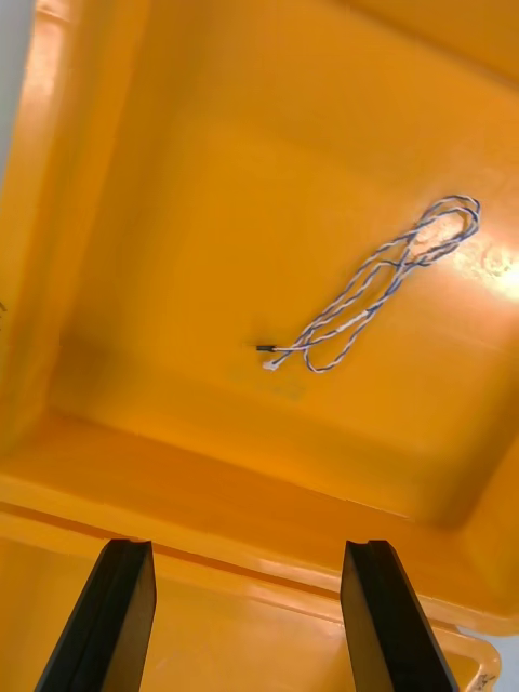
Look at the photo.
Which is the far one, the surface at column 47, row 111 or the surface at column 68, row 404?
surface at column 68, row 404
Work out how far the surface at column 198, row 489 is from the camera's viewpoint. Give it in mm. Number only.
257
the depth at the surface at column 351, row 264? Give it in mm. Number only.
250
Report the depth value at the surface at column 290, row 386. Give it in mm. Number only.
272
From the camera, how far is the surface at column 100, row 279? Give it in mm. Number only.
247
Give an estimate of the distance between the surface at column 198, row 489 and the surface at column 290, row 386. Give it in mm. Number only.
84
Estimate the camera's range to the surface at column 75, row 497. Give it in mm. Number only.
217
